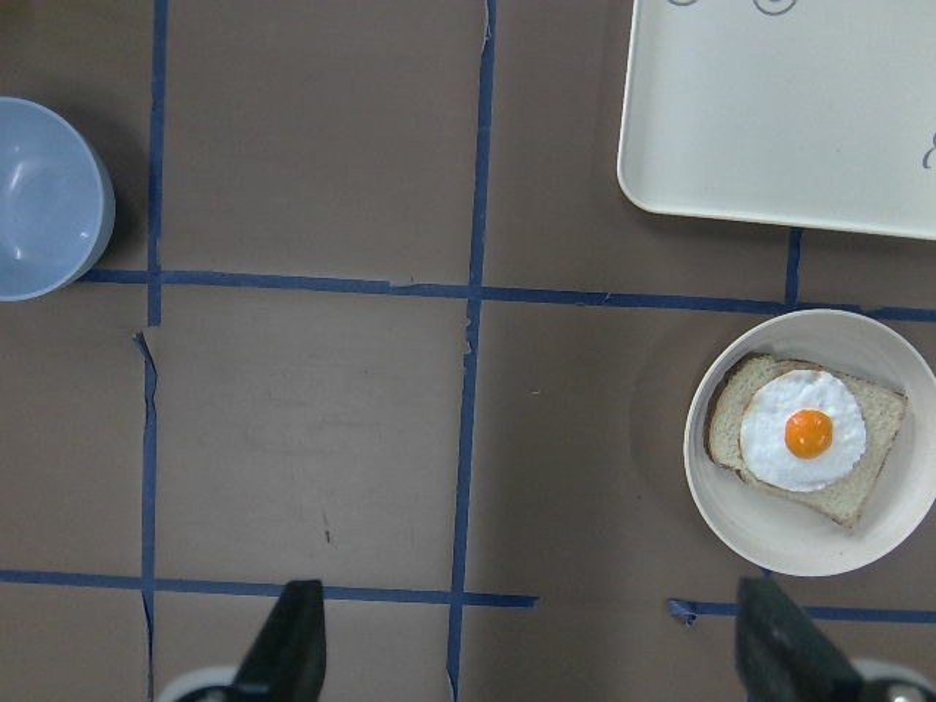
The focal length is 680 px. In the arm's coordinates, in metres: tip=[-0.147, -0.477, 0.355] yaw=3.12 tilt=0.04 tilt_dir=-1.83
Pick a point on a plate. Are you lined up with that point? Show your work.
Plate: pixel (784, 537)
Where the gripper would land: (484, 397)
Gap right in the picture: about 0.231 m
Gap up in the picture: about -0.110 m
Picture right, in the arm's axes = (cos(yaw), sin(yaw)) = (cos(3.12), sin(3.12)) = (-1.000, 0.022)
Picture up, in the arm's axes = (-sin(yaw), cos(yaw)) = (-0.022, -1.000)
Move = gap right * picture right + gap up * picture up = 0.231 * (-1.000, 0.022) + (-0.110) * (-0.022, -1.000) = (-0.229, 0.115) m
New position = tip + move = (-0.147, -0.477) + (-0.229, 0.115) = (-0.376, -0.362) m
Distance to move = sqrt((-0.229)^2 + 0.115^2) = 0.256 m
Lined up (within 0.02 m)? 0.256 >= 0.02, so no
